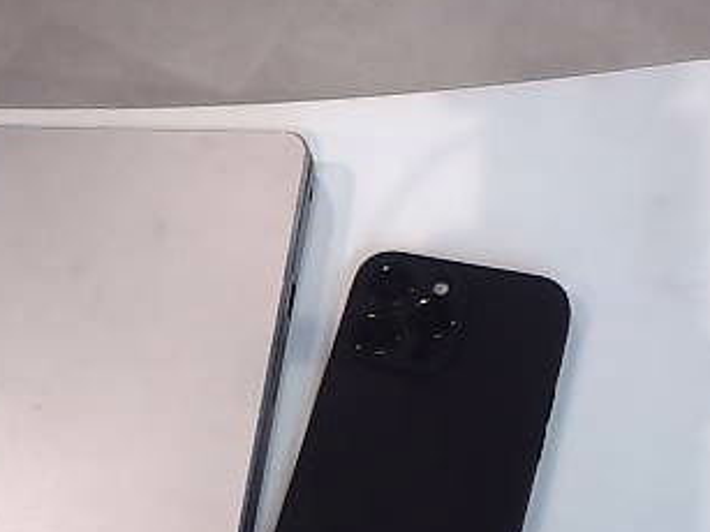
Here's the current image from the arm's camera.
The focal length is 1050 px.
Depth of the spot at (357, 438) from the viewer? Report lengths in inches. Digits only.
14.1
Compare the spot at (301, 163) with the spot at (410, 33): which one is closer to the camera?
spot at (301, 163)
How far does the spot at (403, 378) lie from the point of view of this shot? Report lengths in inches. Digits only.
14.5
distance from camera to the spot at (607, 42)? Report lengths in inches. Digits only.
49.0
Measure the straight-line distance from the spot at (357, 438) to the spot at (156, 387). Report lengths in inches. Digits only.
3.0
